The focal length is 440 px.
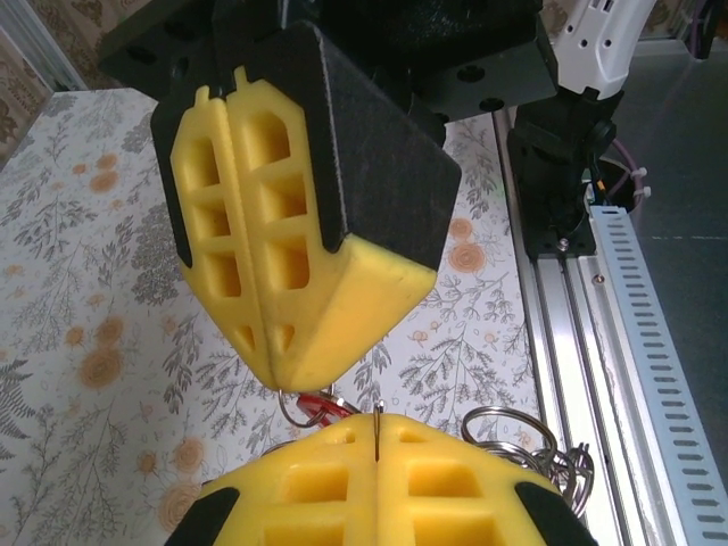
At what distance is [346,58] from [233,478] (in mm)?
72

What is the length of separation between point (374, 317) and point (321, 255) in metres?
0.02

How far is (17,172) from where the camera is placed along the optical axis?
2.082 feet

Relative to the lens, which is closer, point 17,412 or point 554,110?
point 554,110

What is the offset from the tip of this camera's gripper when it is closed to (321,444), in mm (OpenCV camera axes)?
(-10, -5, -16)

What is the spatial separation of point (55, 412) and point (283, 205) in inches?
18.65

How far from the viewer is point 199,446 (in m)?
0.40

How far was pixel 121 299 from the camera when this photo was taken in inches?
19.56

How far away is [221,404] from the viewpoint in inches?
16.57

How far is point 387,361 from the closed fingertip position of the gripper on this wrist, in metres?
0.34

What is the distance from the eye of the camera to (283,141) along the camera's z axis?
8.9 cm

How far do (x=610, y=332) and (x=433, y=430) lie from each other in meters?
0.41

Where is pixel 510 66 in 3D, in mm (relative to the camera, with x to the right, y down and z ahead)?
(33, -49, 103)

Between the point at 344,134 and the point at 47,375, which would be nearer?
the point at 344,134

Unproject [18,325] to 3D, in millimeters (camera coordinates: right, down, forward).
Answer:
(-391, 58, 490)

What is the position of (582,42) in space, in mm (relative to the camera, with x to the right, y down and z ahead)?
(181, -195, 369)

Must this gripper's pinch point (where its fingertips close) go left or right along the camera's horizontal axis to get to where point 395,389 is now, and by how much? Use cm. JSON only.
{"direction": "right", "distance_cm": 2.4}

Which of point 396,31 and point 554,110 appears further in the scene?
point 554,110

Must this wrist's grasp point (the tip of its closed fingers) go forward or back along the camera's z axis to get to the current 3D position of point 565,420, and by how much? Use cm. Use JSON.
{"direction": "forward", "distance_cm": 29.1}

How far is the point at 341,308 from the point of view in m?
0.09

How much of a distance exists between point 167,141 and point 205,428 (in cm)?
37.1

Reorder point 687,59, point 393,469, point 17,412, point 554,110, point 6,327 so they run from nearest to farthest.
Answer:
point 393,469 < point 554,110 < point 17,412 < point 6,327 < point 687,59

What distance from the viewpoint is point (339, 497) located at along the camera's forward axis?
0.240 feet

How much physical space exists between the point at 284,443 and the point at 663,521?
0.31m

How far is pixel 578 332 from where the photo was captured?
0.43m

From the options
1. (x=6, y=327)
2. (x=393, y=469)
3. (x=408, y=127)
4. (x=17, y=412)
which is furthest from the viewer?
(x=6, y=327)

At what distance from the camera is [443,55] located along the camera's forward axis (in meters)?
0.10
